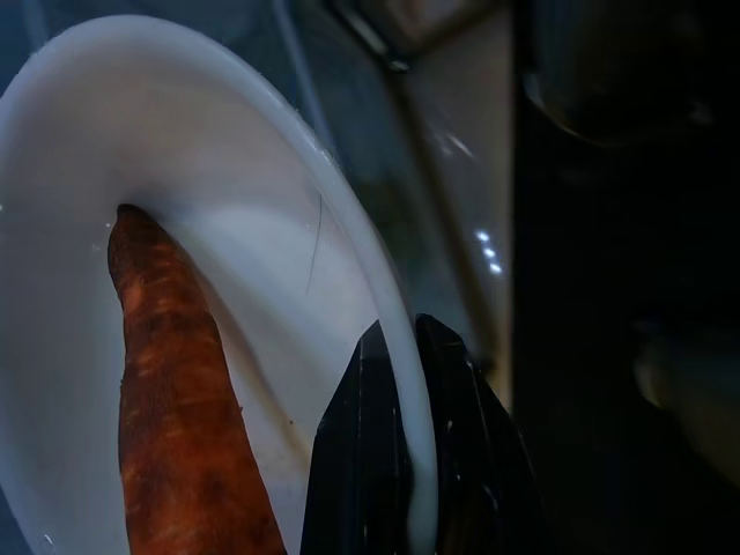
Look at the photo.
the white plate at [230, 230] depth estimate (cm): 13
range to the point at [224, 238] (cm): 13
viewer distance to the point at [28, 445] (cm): 15
